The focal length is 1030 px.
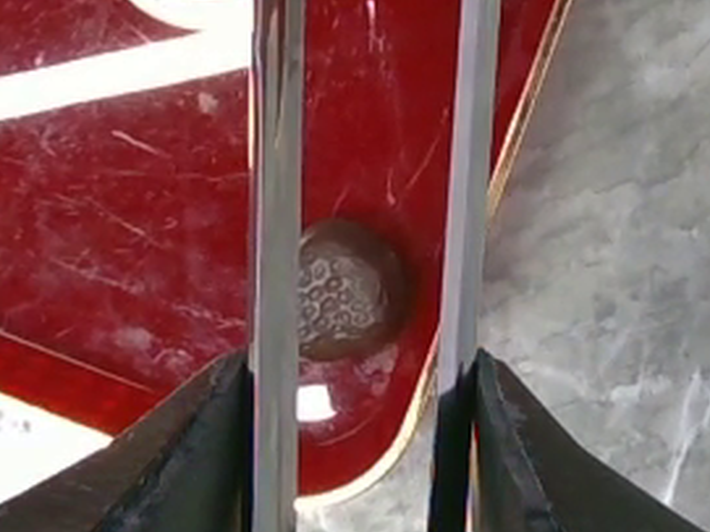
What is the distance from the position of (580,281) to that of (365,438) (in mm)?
59

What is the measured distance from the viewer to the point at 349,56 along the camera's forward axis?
8.91 inches

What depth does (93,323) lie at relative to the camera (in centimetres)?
24.6

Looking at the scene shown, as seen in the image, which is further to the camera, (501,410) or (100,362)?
(100,362)

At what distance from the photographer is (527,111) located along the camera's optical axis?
0.205 metres

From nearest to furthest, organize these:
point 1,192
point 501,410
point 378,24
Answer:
1. point 501,410
2. point 378,24
3. point 1,192

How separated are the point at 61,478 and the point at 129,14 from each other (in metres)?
0.156

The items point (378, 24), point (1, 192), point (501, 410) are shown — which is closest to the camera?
point (501, 410)

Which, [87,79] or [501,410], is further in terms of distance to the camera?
[87,79]

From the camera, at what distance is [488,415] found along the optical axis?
0.391ft

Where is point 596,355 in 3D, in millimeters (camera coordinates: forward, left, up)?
(229, -54, -20)

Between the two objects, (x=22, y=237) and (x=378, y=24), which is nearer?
(x=378, y=24)

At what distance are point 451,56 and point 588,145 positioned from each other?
0.116 ft

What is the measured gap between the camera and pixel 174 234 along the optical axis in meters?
0.240

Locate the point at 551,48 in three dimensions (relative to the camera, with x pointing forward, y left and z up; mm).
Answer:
(201, -39, 43)

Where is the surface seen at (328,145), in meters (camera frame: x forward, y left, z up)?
(0.230, 0.006, 0.027)

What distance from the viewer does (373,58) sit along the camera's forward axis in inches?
8.88

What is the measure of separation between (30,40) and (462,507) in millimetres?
156

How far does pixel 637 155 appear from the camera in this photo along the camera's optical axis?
22.1 centimetres

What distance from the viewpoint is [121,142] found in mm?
238

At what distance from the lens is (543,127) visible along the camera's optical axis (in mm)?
223

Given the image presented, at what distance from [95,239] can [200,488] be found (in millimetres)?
142

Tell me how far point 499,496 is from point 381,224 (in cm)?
13.1
